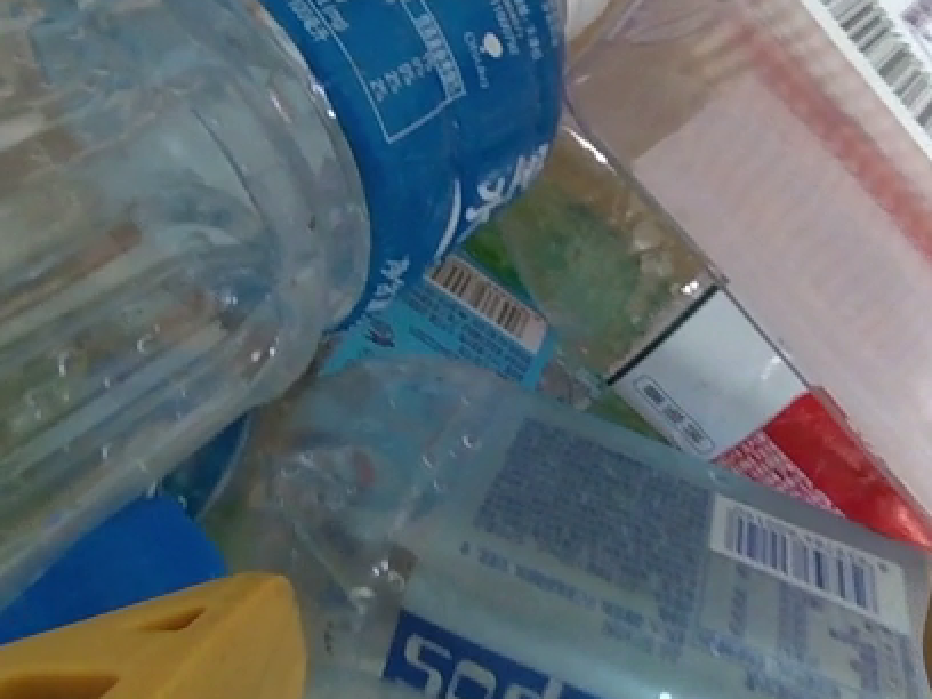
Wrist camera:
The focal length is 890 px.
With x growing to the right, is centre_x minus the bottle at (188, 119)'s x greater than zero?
Yes

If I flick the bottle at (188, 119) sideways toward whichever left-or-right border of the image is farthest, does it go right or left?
Right

